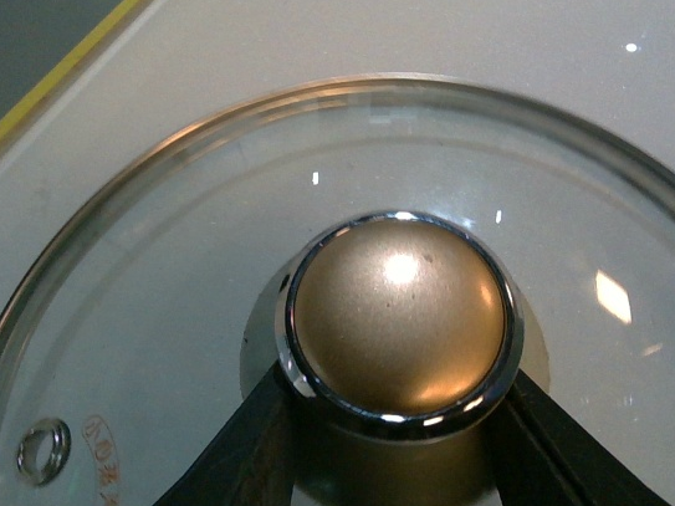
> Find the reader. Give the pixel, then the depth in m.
Not in view
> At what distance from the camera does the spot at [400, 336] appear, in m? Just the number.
0.082
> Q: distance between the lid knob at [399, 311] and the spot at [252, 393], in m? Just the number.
0.028
